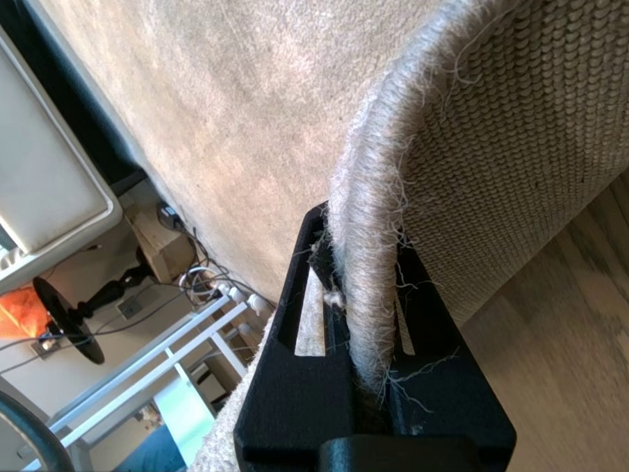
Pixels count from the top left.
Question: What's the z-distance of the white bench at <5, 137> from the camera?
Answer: 48.9in

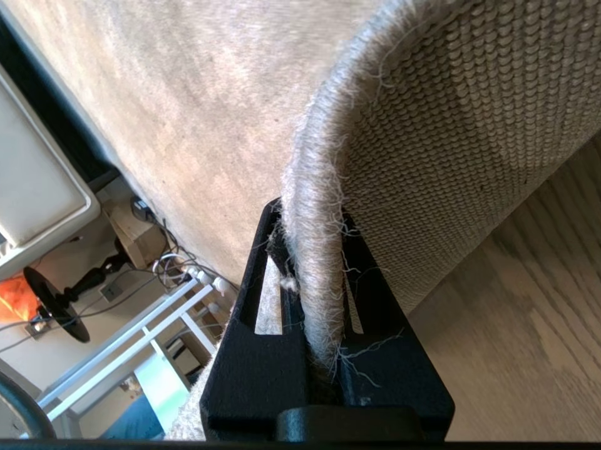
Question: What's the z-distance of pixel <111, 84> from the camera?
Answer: 29.3in

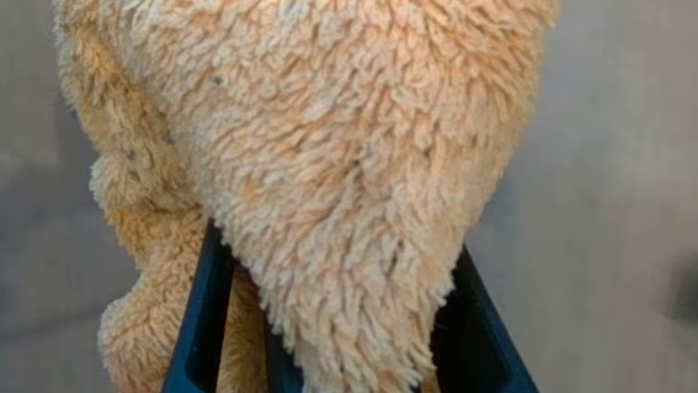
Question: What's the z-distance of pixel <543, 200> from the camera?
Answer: 13.0in

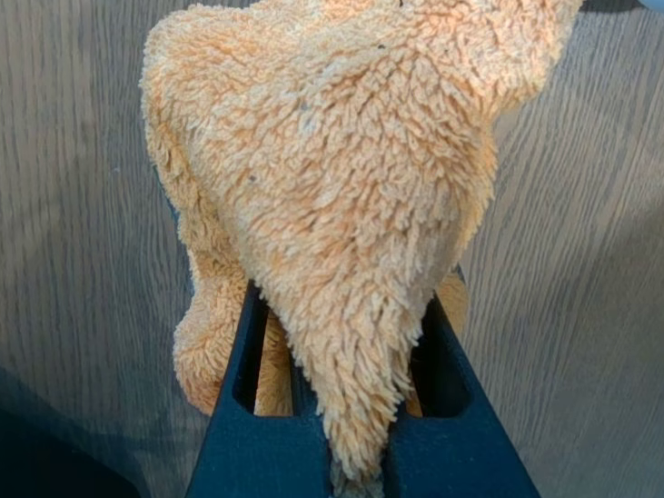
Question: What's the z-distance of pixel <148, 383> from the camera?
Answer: 18.7in

